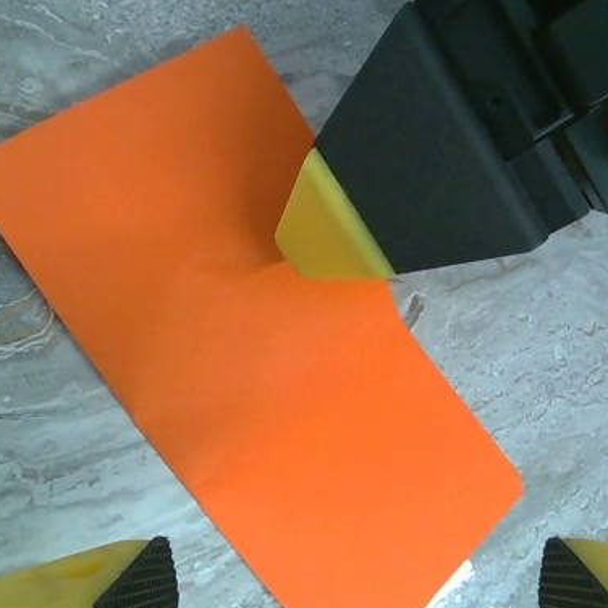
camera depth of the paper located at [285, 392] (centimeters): 20.7
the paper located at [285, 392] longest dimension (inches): 7.6
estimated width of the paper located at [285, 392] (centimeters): 9.5
